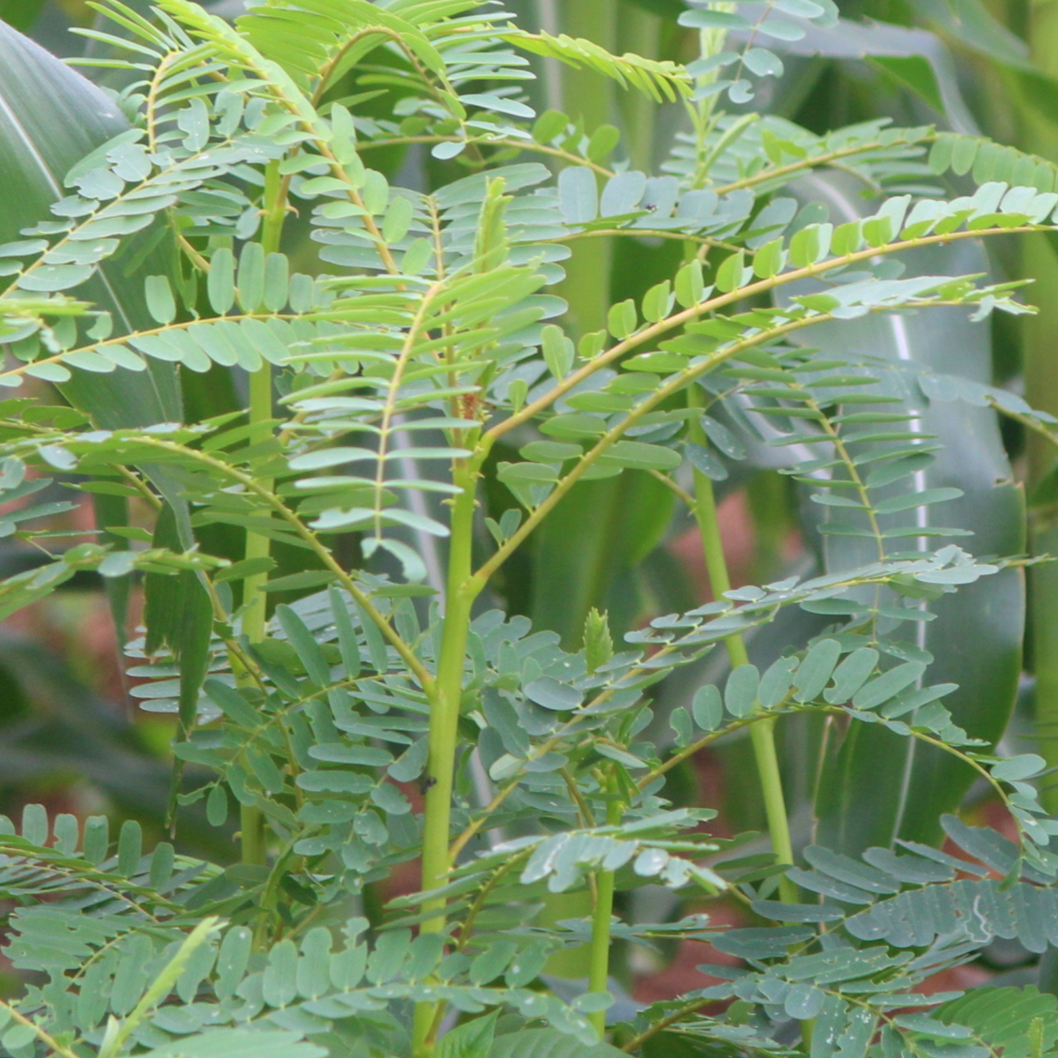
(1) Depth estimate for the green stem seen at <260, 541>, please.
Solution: 29.6 inches.
